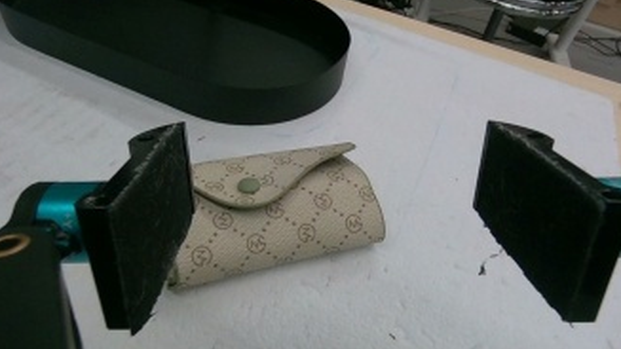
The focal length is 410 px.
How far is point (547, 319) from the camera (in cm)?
19.6
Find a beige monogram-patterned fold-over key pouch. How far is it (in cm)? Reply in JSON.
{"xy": [285, 203], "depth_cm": 19.5}
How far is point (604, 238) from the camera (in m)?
0.07
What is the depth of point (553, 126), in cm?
30.9
